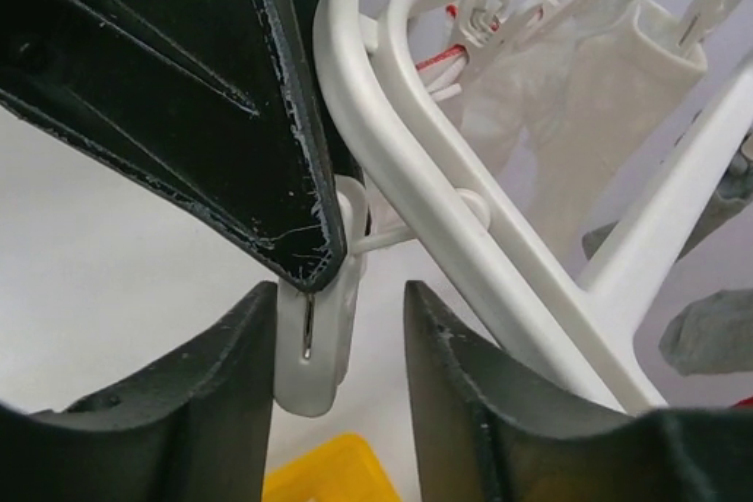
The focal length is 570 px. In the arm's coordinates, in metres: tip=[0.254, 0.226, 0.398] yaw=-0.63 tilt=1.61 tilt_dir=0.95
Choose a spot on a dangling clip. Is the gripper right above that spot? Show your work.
Dangling clip: at (318, 345)
Going straight down, the gripper lands at: (341, 295)
Gap right in the image ≈ -0.007 m
Gap up in the image ≈ -0.019 m
Image right, in the arm's axes = (cos(yaw), sin(yaw)) = (cos(-0.63), sin(-0.63)) = (0.808, -0.589)
Image up, in the arm's axes = (-sin(yaw), cos(yaw)) = (0.589, 0.808)
Move = gap right × image right + gap up × image up = -0.007 × (0.808, -0.589) + (-0.019) × (0.589, 0.808) = (-0.017, -0.011) m
Goal = tip + move = (0.254, 0.226) + (-0.017, -0.011) = (0.237, 0.215) m
Length of the move = √((-0.017)² + (-0.011)²) = 0.02025 m
Lined up (within 0.02 m)? 0.02025 ≥ 0.02, so no
